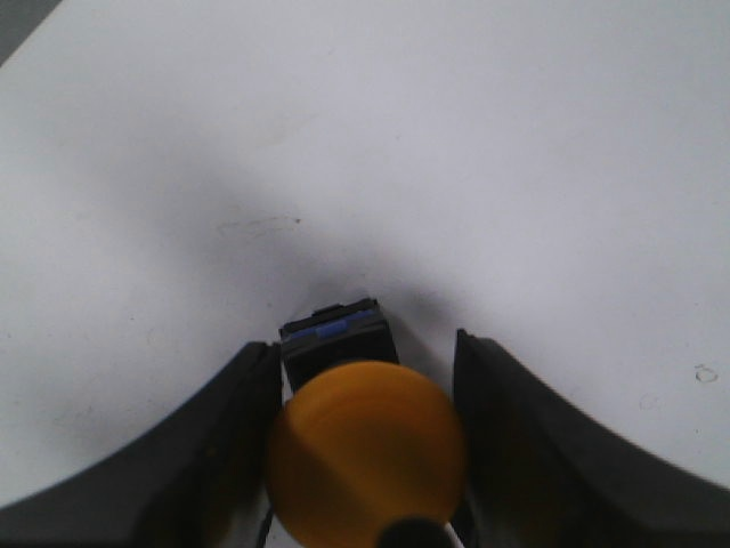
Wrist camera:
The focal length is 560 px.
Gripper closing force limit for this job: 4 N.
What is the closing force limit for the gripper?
4 N
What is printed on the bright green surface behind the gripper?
The surface is whitish, not green.
Which is farther from the spot the photo was taken from, the yellow button at pixel (365, 458) or the point at (180, 254)?
the point at (180, 254)
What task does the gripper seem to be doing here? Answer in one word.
Grasping
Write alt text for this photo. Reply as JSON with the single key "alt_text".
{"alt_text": "A blurry orange round object and dark gripper fingers in front of a small black block with a blue stripe on a whitish surface."}
